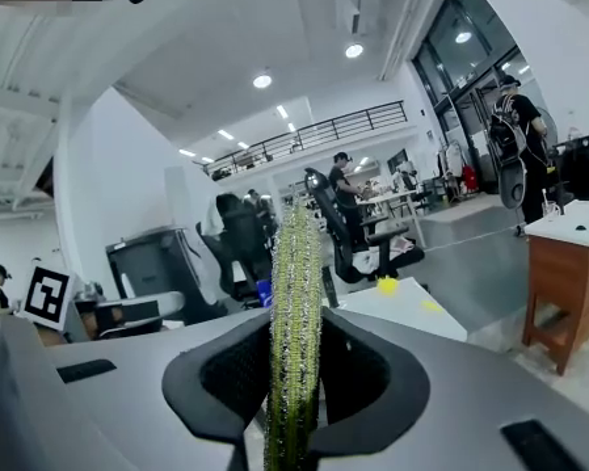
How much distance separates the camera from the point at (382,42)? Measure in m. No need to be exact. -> roughly 3.85 metres
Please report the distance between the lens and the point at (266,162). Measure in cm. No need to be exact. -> roughly 644 centimetres
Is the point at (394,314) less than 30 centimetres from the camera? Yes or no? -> no
